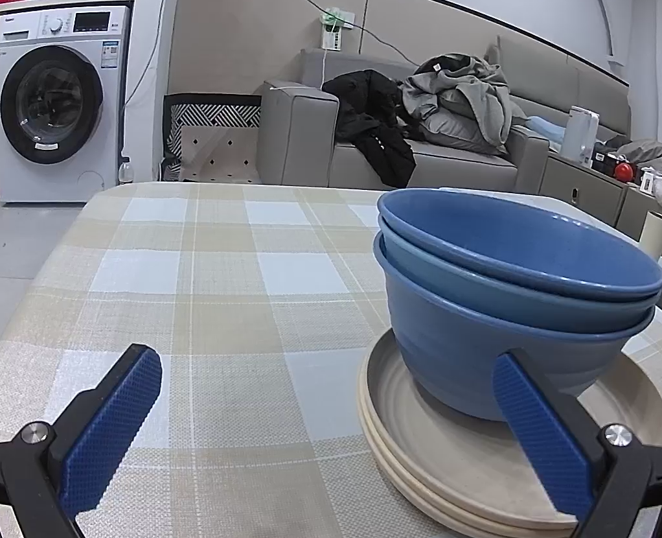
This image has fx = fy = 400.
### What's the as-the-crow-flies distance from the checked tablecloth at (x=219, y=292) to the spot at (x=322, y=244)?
19.7 cm

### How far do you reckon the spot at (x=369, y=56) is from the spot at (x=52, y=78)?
199.5 cm

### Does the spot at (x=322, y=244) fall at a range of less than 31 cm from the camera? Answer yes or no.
No

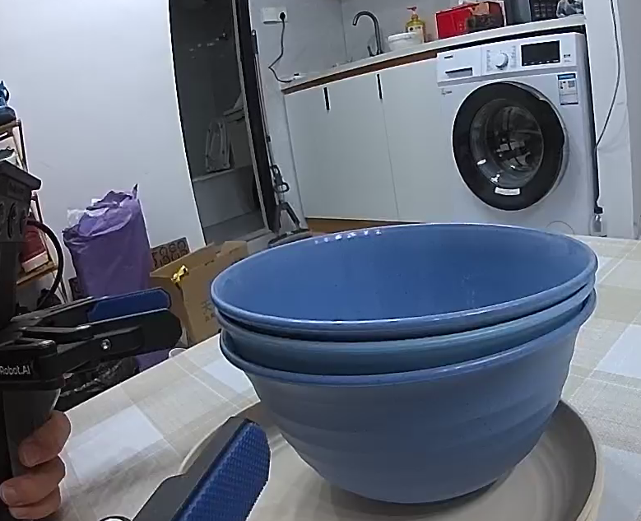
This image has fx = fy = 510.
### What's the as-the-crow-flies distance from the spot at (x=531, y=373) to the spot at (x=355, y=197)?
288.4 cm

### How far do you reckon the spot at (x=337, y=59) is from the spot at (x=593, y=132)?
224.9 cm

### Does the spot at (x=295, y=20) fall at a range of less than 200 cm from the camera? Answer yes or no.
No

